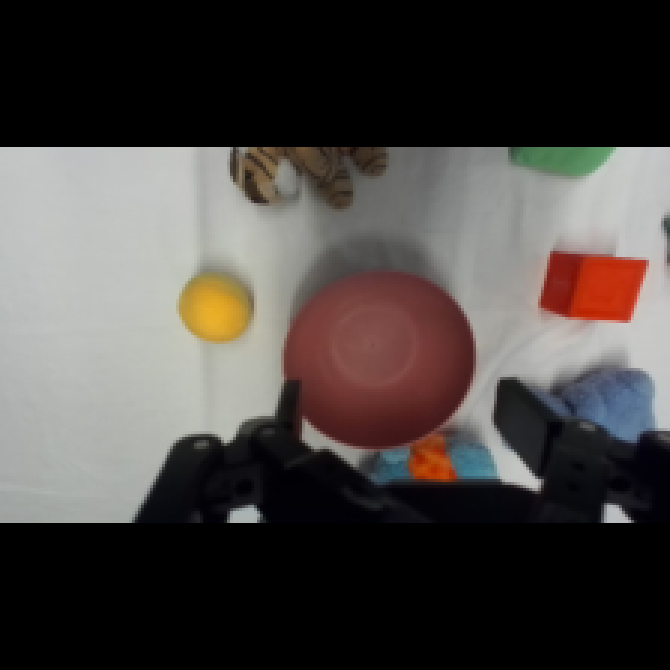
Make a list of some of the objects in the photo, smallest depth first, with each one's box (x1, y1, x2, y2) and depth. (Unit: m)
1. tiger plush toy: [230, 147, 389, 209], 0.297 m
2. red block: [541, 254, 649, 323], 0.320 m
3. yellow ball: [179, 275, 254, 344], 0.322 m
4. blue plush toy: [371, 371, 655, 485], 0.344 m
5. blue and orange toy: [368, 434, 497, 485], 0.365 m
6. red bowl: [284, 272, 476, 449], 0.387 m

